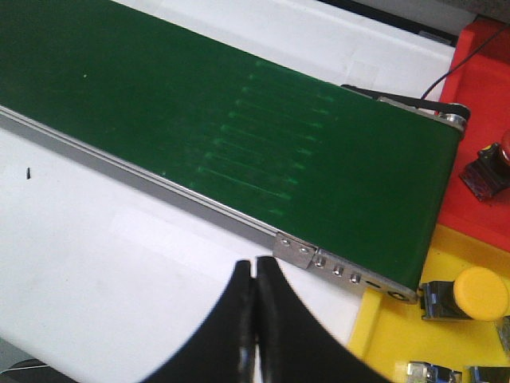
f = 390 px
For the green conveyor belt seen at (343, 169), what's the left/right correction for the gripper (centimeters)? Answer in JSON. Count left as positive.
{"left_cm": -7.3}

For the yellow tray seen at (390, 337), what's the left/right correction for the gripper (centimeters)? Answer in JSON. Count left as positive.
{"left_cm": -11.6}

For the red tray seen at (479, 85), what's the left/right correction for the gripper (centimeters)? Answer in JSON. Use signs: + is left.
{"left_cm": -25.3}

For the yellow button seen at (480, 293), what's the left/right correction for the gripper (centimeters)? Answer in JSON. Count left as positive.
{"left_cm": -15.8}

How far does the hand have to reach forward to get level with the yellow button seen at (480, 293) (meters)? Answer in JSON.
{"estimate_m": 0.131}

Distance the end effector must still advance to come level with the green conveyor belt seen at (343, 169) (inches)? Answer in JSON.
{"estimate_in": 8.2}

